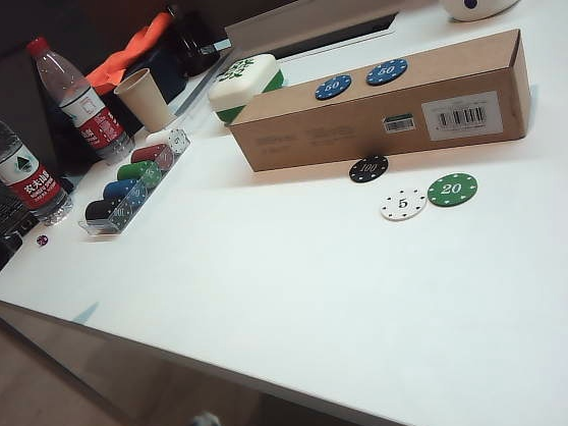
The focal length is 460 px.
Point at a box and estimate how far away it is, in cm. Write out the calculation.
Position in the image: (385, 102)
Edge pixels: (242, 151), (527, 81)
Size in pixels = sqrt((527 - 242)^2 + (151 - 81)^2) = 293 px
Physical size ≈ 29.3 cm
Distance = focal length * physical size / size in pixels = 460 * 29.3 / 293 = 46.0 cm
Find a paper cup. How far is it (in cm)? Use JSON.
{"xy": [145, 99], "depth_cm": 81.9}
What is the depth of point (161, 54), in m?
0.927
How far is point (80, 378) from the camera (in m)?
1.431
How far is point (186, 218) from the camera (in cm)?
57.3
